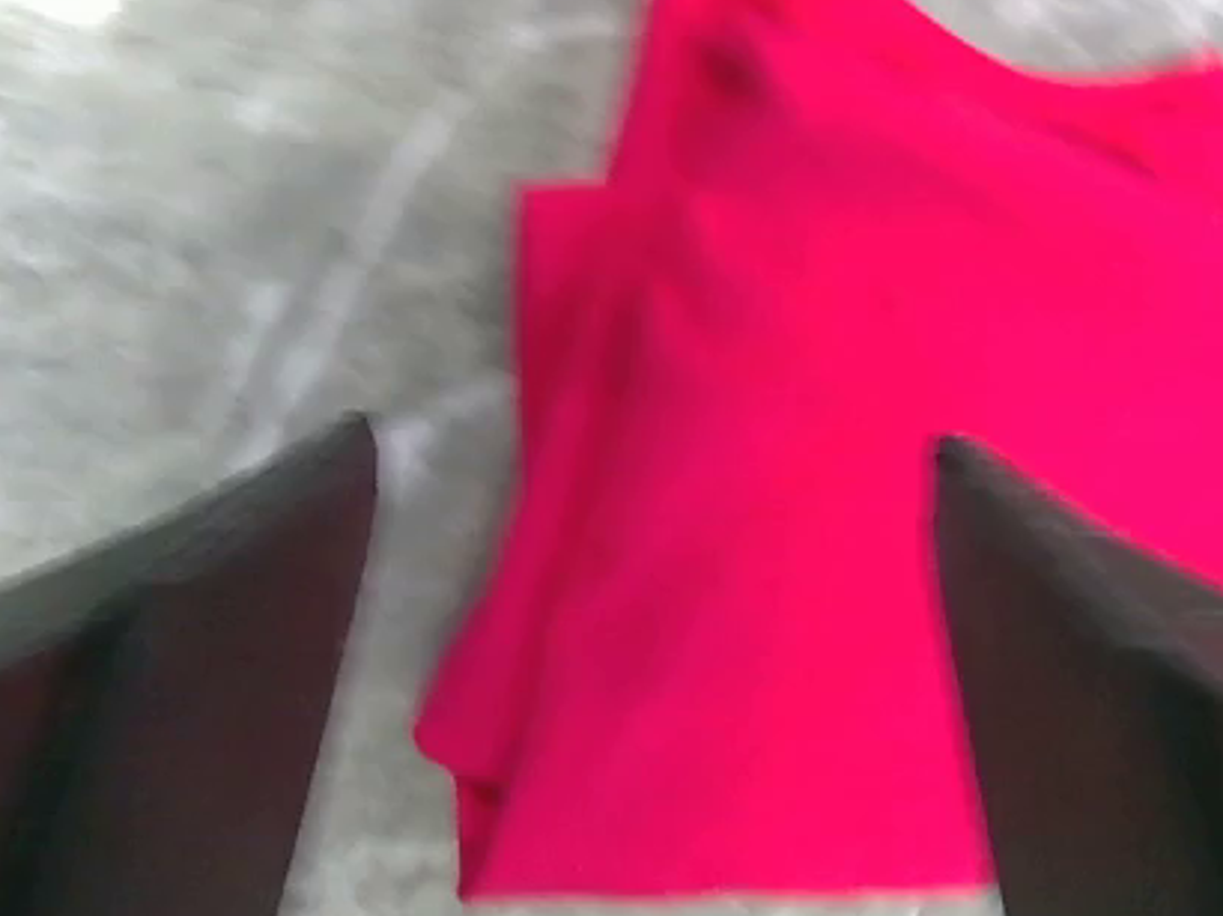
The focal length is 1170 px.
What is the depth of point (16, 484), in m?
0.23
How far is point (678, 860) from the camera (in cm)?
28.7
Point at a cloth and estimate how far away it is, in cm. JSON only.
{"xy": [863, 243], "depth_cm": 29.0}
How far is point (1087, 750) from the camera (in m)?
0.09
